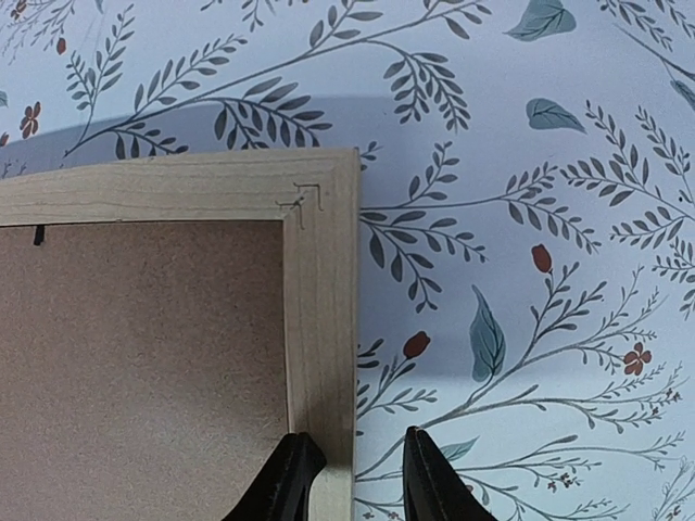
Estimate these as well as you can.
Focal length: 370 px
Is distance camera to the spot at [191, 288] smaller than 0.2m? yep
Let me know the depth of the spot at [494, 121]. ~0.107m
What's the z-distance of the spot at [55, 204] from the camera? ~0.093m
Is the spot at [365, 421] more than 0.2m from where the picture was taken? nope
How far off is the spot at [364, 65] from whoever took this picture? ~0.108m
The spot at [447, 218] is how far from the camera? ~0.111m
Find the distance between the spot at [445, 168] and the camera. ~0.110m
